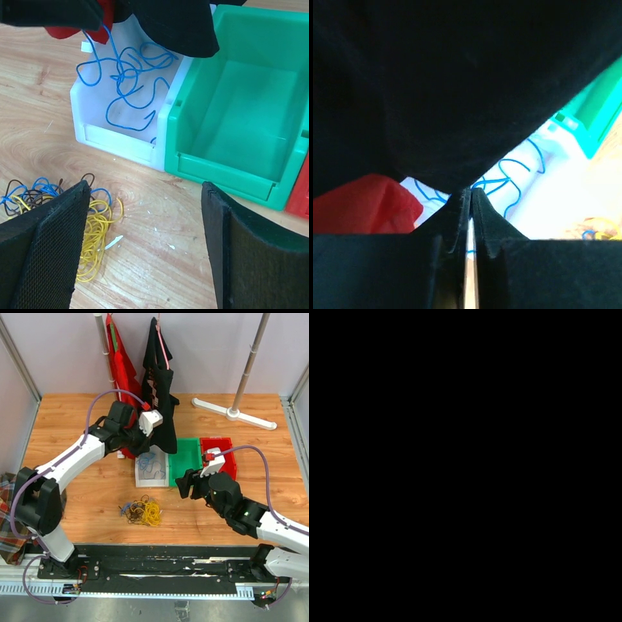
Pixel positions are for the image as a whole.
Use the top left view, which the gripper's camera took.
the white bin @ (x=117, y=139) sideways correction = Left 1.5 in.
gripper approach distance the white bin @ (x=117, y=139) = 5.1 in.
